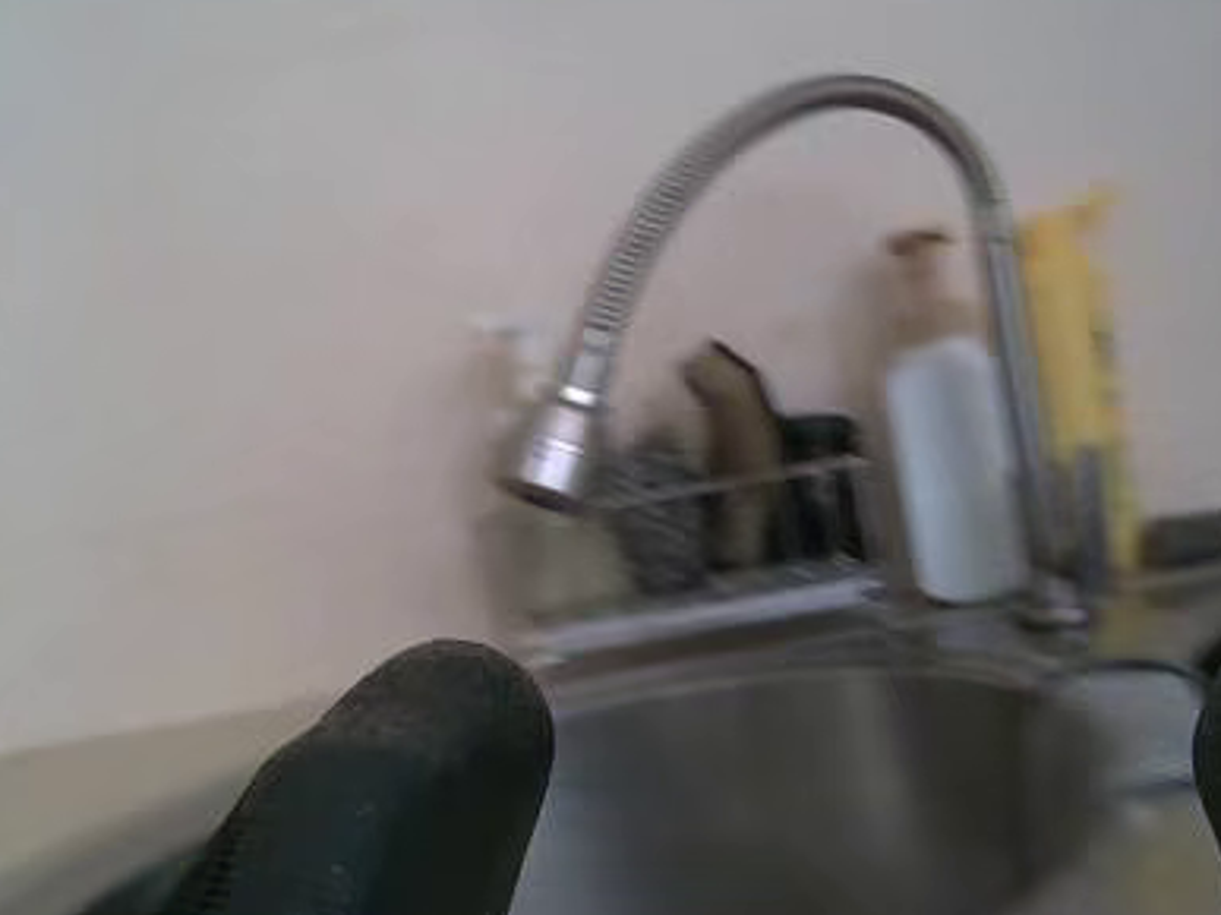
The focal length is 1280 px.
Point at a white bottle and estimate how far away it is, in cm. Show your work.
Position in the image: (944, 392)
Edge pixels: (921, 230), (974, 602)
Span in pixels = √((974 − 921)² + (602 − 230)²) = 376 px
Physical span ≈ 18.6 cm
Depth = focal length × physical span ÷ span in pixels = 1280 × 18.6 ÷ 376 = 63.3 cm
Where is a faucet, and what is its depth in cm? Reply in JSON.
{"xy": [550, 462], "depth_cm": 44.6}
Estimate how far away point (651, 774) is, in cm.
61.5
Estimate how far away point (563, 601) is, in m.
0.663
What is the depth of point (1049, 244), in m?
0.642
